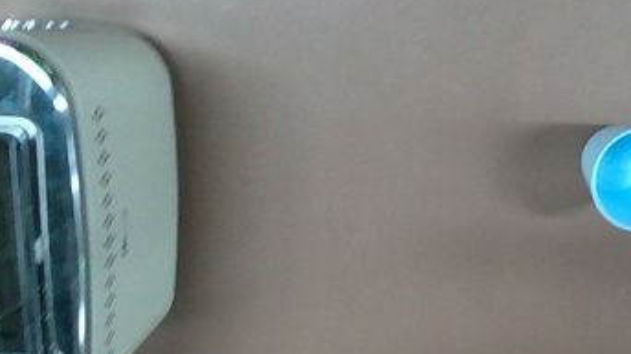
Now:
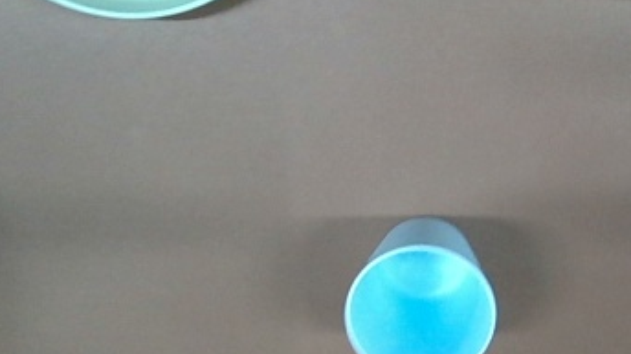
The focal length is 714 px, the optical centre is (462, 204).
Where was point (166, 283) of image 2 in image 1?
[415, 168]
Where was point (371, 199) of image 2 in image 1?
[580, 110]
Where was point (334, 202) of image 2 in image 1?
[552, 111]
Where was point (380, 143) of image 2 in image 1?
[592, 68]
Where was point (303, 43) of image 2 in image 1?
out of view
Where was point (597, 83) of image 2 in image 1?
out of view
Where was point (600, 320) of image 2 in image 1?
out of view
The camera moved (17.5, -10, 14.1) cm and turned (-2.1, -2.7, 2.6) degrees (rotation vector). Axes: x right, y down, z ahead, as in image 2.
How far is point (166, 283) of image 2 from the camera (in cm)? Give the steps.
In image 1: (415, 168)
Lens distortion: small
Corrected for the turn = (415, 168) rotated by (2.1, 2.7, -2.6) degrees = (446, 143)
Parallax in x = 446 - 166 = 280 px
Pixels from centre = 446 - 462 = -16 px
Depth = (focal length * move right - pixels from centre * move ahead) / parallax = (714 * 17.5 - (-16) * 14.1) / 280 = (12495 - (-225.6)) / 280 = 12720.6 / 280 = 45.4 cm
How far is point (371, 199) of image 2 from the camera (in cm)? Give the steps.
In image 1: (580, 110)
Lens distortion: small
Corrected for the turn = (580, 110) rotated by (2.1, 2.7, -2.6) degrees = (611, 76)
Parallax in x = 611 - 371 = 240 px
Pixels from centre = 611 - 462 = 149 px
Depth = (focal length * move right - pixels from centre * move ahead) / parallax = (714 * 17.5 - 149 * 14.1) / 240 = (12495 - 2100.9) / 240 = 10394.1 / 240 = 43.3 cm
